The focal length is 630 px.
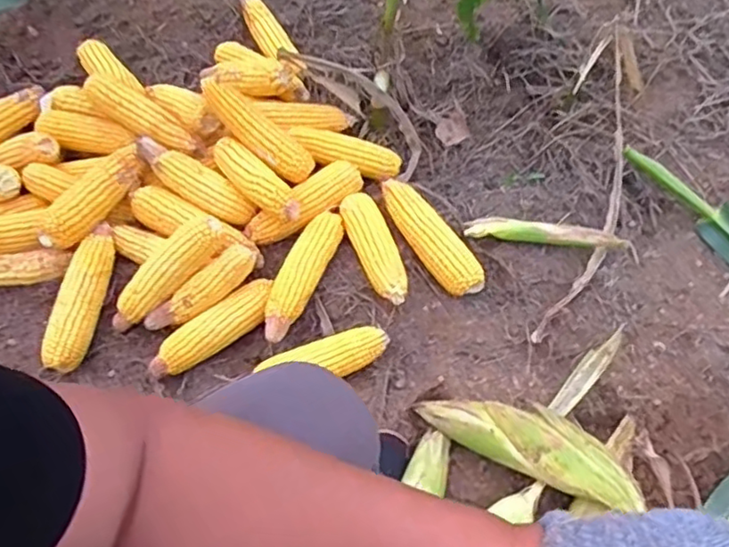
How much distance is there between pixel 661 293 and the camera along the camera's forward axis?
2.971 ft

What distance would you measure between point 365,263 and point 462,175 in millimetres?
238

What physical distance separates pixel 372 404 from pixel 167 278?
0.328m

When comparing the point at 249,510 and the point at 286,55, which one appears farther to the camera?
the point at 286,55

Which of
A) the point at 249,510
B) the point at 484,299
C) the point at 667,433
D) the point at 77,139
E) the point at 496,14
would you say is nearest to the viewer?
the point at 249,510

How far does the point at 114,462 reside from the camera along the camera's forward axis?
0.979 feet

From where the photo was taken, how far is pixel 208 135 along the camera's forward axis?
40.07 inches

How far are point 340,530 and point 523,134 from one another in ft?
2.886

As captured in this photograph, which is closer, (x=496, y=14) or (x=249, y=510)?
(x=249, y=510)

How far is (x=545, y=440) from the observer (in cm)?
72.9

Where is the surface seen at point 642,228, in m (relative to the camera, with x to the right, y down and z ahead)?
(0.421, -0.068, 0.958)

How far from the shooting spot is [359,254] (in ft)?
3.046

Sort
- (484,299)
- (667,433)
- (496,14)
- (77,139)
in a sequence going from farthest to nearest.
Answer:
(496,14), (77,139), (484,299), (667,433)

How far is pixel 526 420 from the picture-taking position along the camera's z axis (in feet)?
2.445

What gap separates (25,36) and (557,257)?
1.036 m

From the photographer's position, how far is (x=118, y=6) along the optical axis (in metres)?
1.211

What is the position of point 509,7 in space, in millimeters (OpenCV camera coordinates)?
(265, -486, 1160)

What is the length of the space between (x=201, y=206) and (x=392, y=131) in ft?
1.090

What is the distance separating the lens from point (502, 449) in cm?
74.8

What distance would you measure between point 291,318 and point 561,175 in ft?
1.558

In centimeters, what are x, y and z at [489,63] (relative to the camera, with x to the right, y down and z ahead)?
(22.4, -37.5, 113.3)

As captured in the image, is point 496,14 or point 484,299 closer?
point 484,299

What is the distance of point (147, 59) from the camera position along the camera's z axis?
1124 mm
